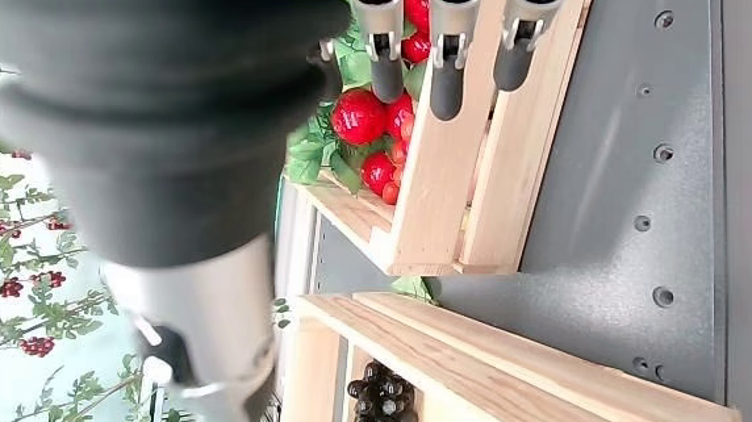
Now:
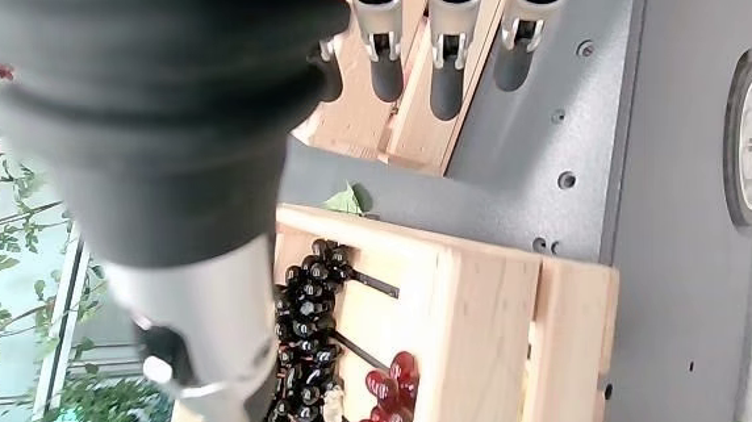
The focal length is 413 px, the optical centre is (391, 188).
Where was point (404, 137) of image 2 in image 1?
[476, 243]
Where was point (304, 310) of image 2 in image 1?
[386, 409]
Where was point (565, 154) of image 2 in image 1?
[657, 264]
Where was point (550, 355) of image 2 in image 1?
out of view
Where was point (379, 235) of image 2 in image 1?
[488, 418]
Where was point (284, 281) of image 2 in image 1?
[363, 378]
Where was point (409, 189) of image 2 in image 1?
[481, 280]
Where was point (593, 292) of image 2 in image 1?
out of view
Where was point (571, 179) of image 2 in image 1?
[668, 295]
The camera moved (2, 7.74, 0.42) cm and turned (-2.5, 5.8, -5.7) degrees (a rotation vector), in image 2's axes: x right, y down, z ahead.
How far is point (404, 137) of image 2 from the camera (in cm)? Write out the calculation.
In image 1: (476, 243)
Lens distortion: small
Without the rotation = (476, 243) rotated by (2.5, -5.8, 5.7) degrees = (428, 230)
Parallax in y = 230 − 137 = 93 px
Pixels from centre = 230 − 188 = 42 px
Depth = (focal length × move down − pixels from centre × move ahead) ÷ parallax = (413 × 7.74 − 42 × 0.42) ÷ 93 = (3196.62 − 17.64) ÷ 93 = 3178.98 ÷ 93 = 34.2 cm
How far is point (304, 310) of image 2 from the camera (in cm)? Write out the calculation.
In image 1: (386, 409)
Lens distortion: small
Without the rotation = (386, 409) rotated by (2.5, -5.8, 5.7) degrees = (324, 385)
Parallax in y = 385 − 310 = 75 px
Pixels from centre = 385 − 188 = 197 px
Depth = (focal length × move down − pixels from centre × move ahead) ÷ parallax = (413 × 7.74 − 197 × 0.42) ÷ 75 = (3196.62 − 82.74) ÷ 75 = 3113.88 ÷ 75 = 41.5 cm
